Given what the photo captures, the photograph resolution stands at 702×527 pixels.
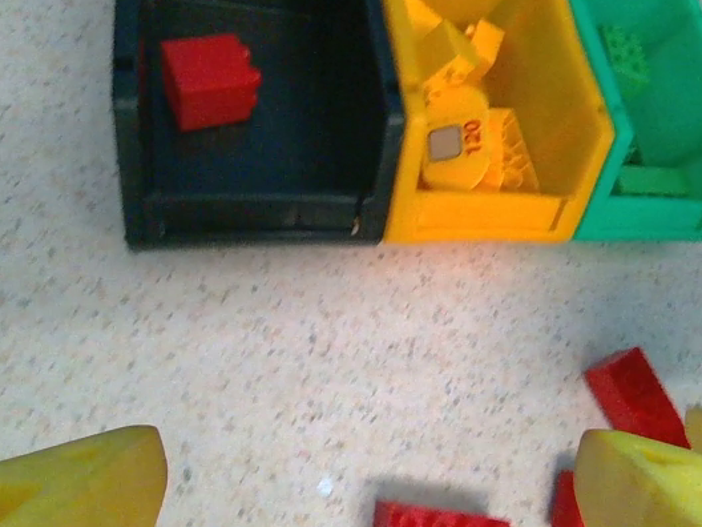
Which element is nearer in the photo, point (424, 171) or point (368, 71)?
point (368, 71)

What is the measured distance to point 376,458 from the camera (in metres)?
0.257

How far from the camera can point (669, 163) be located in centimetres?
35.8

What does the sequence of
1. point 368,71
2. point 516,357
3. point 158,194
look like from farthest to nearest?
point 516,357 > point 368,71 > point 158,194

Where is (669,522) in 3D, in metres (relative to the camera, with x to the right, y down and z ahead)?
(0.041, 0.033, 0.065)

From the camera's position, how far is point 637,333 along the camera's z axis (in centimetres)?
33.6

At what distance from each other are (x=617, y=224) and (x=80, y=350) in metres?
0.300

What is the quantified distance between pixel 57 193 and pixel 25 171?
0.018 m

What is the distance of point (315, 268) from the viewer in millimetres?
281

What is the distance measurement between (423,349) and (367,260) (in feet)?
0.191

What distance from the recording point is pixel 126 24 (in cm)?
20.5

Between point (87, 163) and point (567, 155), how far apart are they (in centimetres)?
25.8

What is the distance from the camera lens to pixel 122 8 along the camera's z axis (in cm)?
20.7

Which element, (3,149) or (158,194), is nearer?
(158,194)

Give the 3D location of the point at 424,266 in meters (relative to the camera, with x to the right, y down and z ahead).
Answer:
(0.043, 0.002, 0.302)

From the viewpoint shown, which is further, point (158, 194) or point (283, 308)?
point (283, 308)

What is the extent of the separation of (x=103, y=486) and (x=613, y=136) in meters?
0.285

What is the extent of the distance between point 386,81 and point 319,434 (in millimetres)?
170

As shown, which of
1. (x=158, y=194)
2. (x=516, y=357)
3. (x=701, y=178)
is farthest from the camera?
(x=701, y=178)

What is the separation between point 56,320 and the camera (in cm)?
23.4

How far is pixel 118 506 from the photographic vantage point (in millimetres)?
79

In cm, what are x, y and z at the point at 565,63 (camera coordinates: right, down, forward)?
(12.3, -11.4, 29.2)

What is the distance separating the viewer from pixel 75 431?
22.2 centimetres
